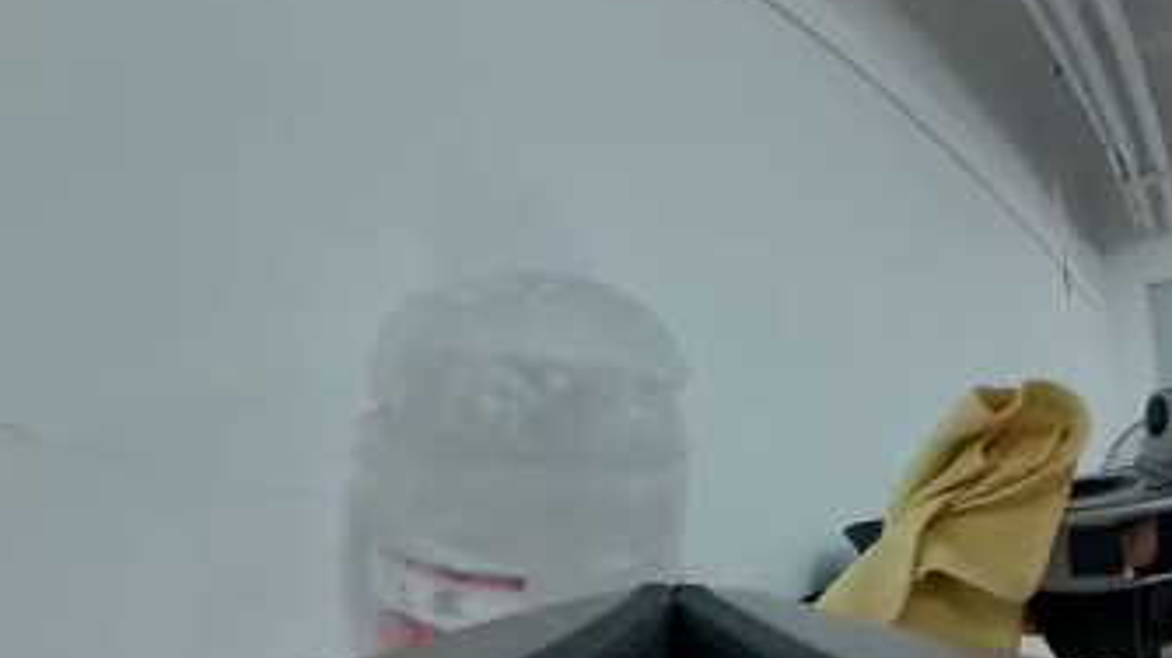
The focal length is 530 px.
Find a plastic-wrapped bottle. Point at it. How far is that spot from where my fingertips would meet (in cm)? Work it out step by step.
Where the fingertips would meet: pixel (696, 574), depth ≈ 11.0 cm
Plastic-wrapped bottle: pixel (523, 467), depth ≈ 31.5 cm
Forward = object depth − fingertip depth = 31.5 − 11.0 = 20.5 cm
Right of the fingertips ≈ -9.2 cm
Down from the fingertips ≈ 3.0 cm
Total distance = √(forward² + right² + down²) = √(20.5² + (-9.2)² + 3.0²) = 22.7 cm
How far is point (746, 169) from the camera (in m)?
0.827
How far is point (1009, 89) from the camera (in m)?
1.938
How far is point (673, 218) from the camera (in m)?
0.723
